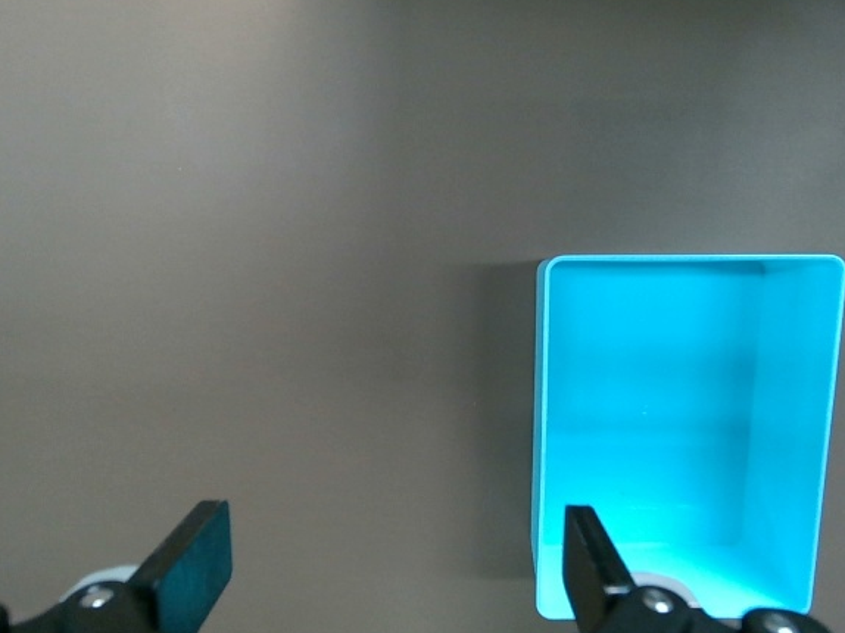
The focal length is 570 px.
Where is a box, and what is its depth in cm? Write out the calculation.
Position in the image: (542, 396)
Edges: (533, 437), (829, 437)
Size in pixels = 829 − 533 = 296 px
Real size ≈ 25.2 cm
Distance = focal length × real size ÷ size in pixels = 570 × 25.2 ÷ 296 = 48.5 cm
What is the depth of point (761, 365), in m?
0.565
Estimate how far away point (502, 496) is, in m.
0.585
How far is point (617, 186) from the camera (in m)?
0.540
